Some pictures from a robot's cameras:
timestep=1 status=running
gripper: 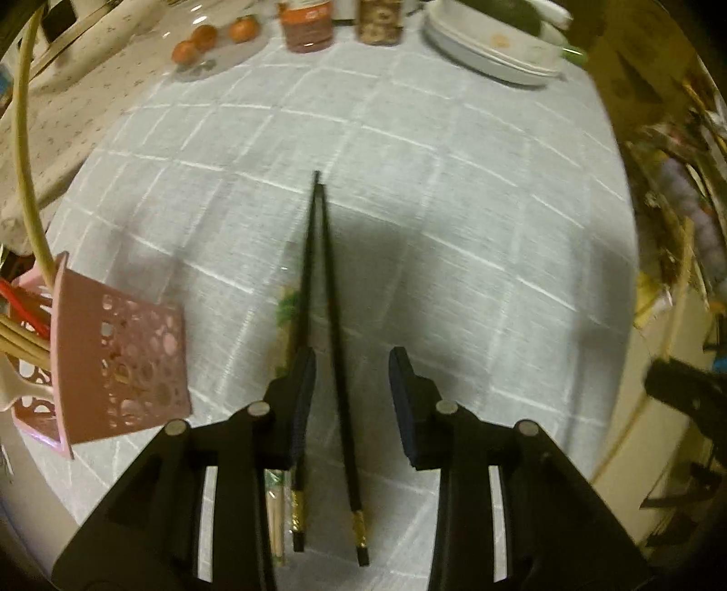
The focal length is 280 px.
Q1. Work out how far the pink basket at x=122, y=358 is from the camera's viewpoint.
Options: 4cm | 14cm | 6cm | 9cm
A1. 9cm

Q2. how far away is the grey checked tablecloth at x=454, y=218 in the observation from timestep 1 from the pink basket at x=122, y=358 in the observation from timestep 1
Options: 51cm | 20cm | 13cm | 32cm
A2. 20cm

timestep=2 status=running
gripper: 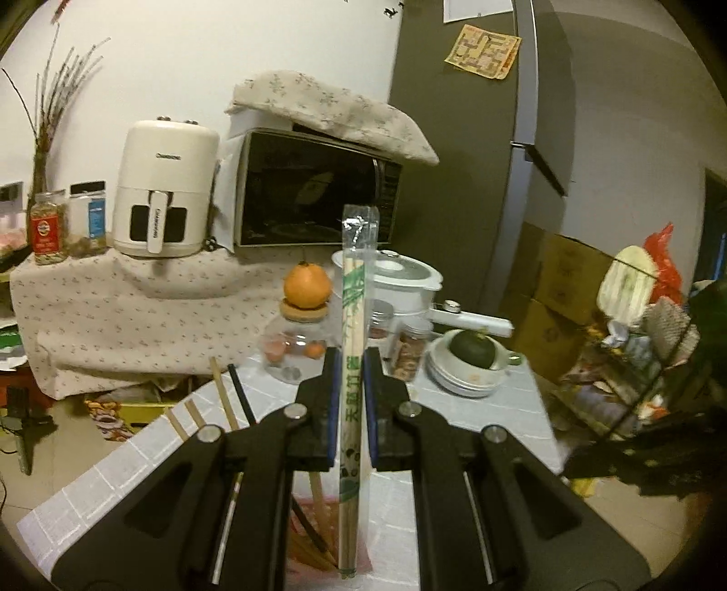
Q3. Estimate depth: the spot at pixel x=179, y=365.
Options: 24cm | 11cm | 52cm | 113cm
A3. 52cm

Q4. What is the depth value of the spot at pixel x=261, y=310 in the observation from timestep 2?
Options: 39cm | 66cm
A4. 66cm

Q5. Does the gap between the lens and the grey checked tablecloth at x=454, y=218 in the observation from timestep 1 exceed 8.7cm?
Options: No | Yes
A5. Yes

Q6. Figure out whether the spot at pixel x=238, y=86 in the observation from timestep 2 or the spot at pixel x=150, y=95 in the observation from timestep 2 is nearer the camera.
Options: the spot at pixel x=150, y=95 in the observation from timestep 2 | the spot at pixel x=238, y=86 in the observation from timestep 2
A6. the spot at pixel x=238, y=86 in the observation from timestep 2

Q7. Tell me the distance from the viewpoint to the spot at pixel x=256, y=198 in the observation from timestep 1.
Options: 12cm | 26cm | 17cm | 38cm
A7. 17cm

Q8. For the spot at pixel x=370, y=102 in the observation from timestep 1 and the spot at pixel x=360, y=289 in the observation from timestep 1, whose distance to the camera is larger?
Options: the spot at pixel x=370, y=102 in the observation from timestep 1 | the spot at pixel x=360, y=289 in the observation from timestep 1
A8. the spot at pixel x=370, y=102 in the observation from timestep 1

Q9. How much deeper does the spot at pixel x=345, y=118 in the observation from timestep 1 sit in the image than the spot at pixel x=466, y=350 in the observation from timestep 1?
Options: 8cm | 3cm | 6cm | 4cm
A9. 4cm

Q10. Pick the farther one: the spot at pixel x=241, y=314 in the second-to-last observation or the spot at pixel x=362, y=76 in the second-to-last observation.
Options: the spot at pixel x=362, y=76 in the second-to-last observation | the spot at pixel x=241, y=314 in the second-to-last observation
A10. the spot at pixel x=362, y=76 in the second-to-last observation

